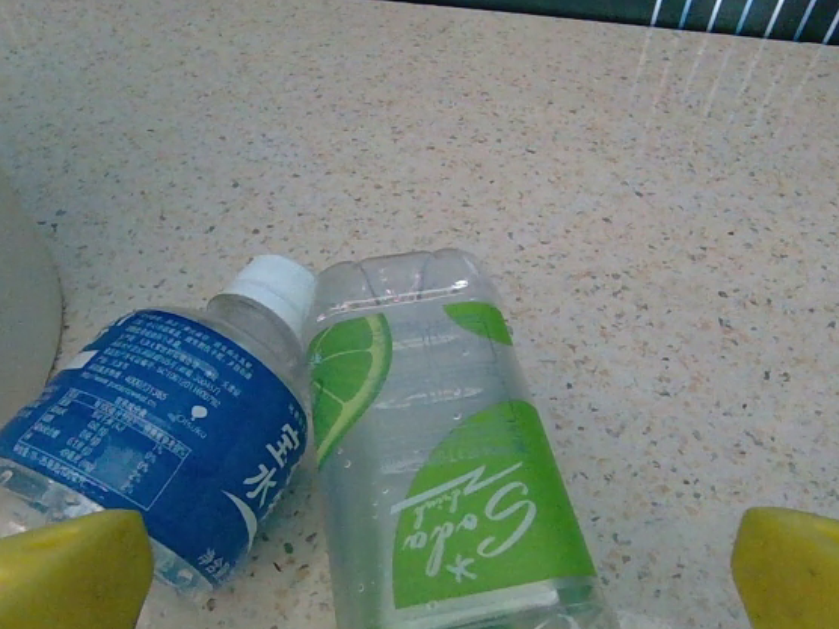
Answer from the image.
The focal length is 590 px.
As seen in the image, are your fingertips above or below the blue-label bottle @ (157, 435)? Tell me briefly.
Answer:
In the image, the fingertips are below the blue-label bottle @ (157, 435).
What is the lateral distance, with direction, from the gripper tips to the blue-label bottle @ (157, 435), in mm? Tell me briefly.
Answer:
The off-center distance of the blue-label bottle @ (157, 435) from the gripper centerline is 61 millimetres left.
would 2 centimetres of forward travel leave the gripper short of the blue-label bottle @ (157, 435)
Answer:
Yep.
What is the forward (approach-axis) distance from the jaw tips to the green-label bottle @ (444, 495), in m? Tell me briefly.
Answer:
To be level with the green-label bottle @ (444, 495), the gripper must still advance 0.024 metres.
